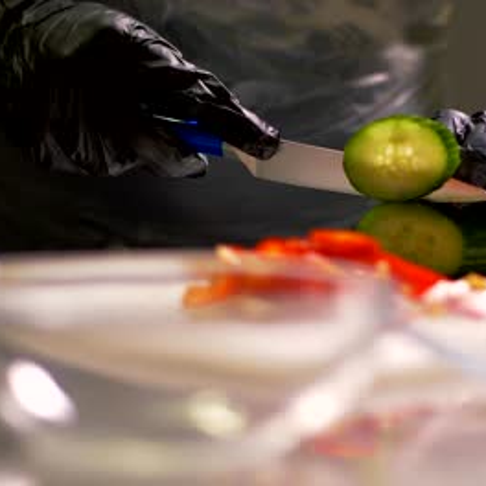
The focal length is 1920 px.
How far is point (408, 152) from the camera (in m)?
0.747
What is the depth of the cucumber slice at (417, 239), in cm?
73.9
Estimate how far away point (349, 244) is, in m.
0.548
